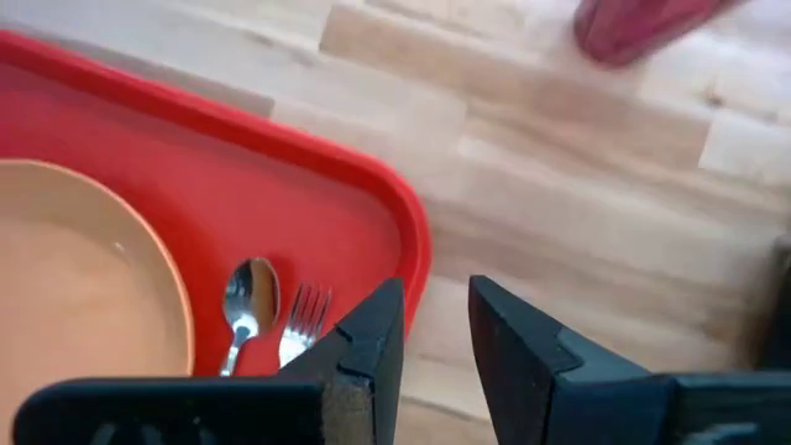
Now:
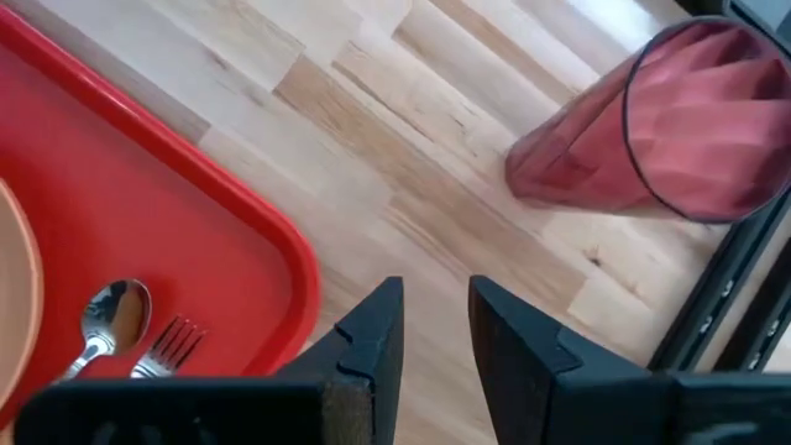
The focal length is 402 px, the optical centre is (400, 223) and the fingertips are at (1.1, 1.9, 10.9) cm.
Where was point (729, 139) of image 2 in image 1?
out of view
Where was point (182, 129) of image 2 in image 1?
[249, 109]
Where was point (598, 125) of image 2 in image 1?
out of view
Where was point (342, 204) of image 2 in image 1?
[419, 132]
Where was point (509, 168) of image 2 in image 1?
[581, 33]
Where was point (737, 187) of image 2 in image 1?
out of view
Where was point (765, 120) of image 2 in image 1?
out of view
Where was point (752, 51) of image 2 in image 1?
out of view
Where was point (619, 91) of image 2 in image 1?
out of view
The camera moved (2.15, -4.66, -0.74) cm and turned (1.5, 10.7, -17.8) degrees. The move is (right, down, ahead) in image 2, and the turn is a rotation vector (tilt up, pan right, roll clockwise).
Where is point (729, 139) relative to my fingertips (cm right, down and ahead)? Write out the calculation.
Match in image 1: out of view, so can't triangulate
Depth by eye ≈ 19.9 cm
Right of the camera ≈ 16.5 cm
Down from the camera ≈ -4.3 cm
Offset = (right, down, depth) - fingertips = (16.5, -4.3, 19.9) - (1.1, 1.9, 10.9) = (15.4, -6.2, 9.0) cm
If I closed now, would that point be between the fingertips? no
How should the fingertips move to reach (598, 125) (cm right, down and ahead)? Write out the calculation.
Match in image 1: out of view, so can't triangulate
Depth by eye ≈ 18.5 cm
Right of the camera = (x - centre x) * depth / focal length = (598 - 400) * 18.5 / 402 = 9.1 cm
Down from the camera = (y - centre y) * depth / focal length = (125 - 223) * 18.5 / 402 = -4.5 cm
Offset = (right, down, depth) - fingertips = (9.1, -4.5, 18.5) - (1.1, 1.9, 10.9) = (8.0, -6.4, 7.6) cm
If I closed now, would that point be between the fingertips? no
